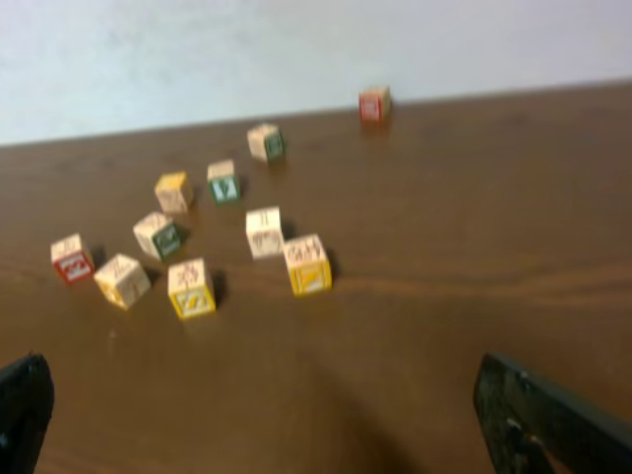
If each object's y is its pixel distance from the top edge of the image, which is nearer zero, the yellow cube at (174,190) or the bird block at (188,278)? the yellow cube
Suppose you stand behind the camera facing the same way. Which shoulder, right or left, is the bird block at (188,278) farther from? right
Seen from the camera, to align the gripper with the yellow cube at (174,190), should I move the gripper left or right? left
